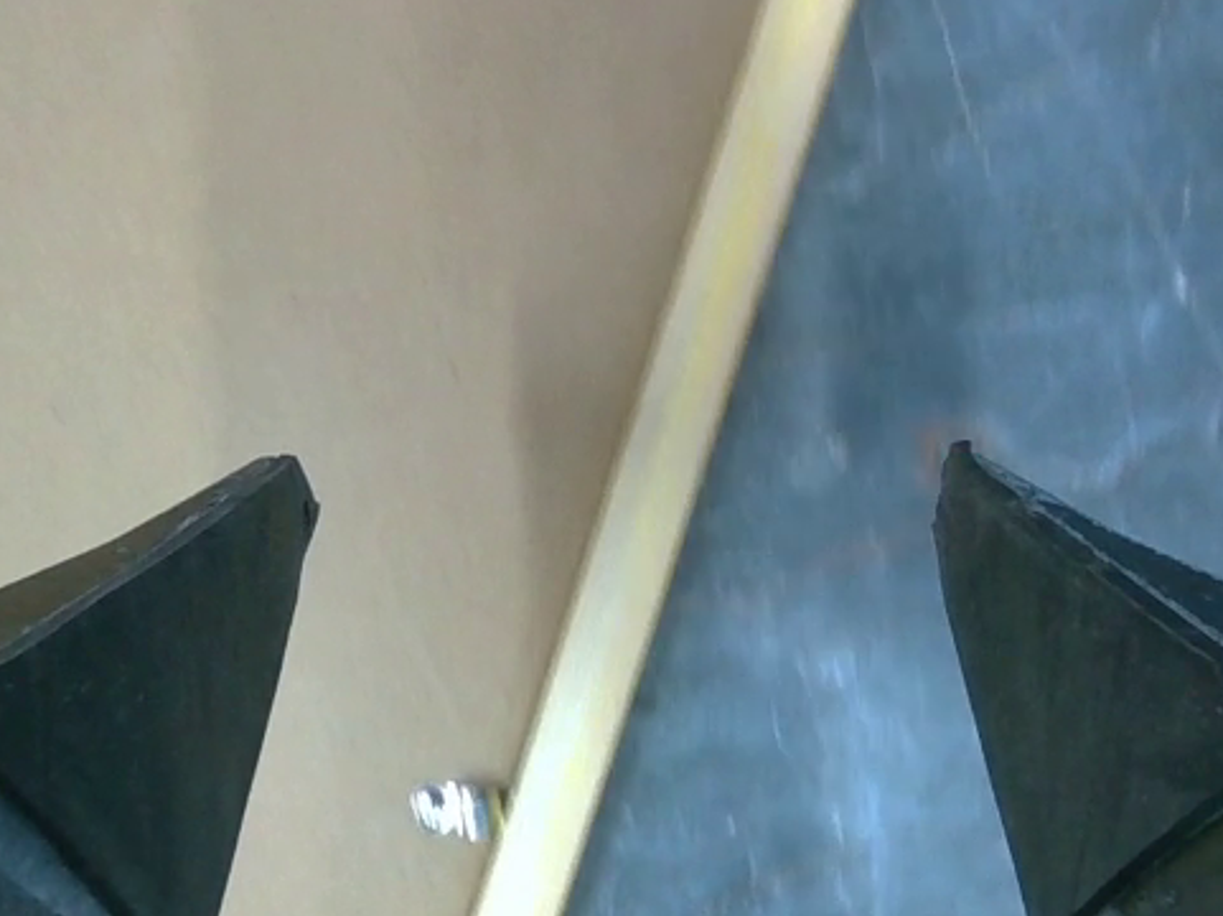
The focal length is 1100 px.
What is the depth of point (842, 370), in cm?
21.5
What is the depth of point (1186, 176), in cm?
21.1
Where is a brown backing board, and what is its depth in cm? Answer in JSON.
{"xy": [146, 77], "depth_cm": 22.1}
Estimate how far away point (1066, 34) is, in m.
0.211
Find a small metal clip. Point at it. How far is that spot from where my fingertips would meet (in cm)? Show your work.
Where the fingertips would meet: at (618, 479), depth ≈ 15.0 cm
Small metal clip: at (458, 807), depth ≈ 22.1 cm
Ahead = object depth − fingertip depth = 22.1 − 15.0 = 7.1 cm
Right of the fingertips ≈ -3.3 cm
Down from the fingertips ≈ 7.4 cm
Distance = √(ahead² + right² + down²) = √(7.1² + (-3.3)² + 7.4²) = 10.8 cm
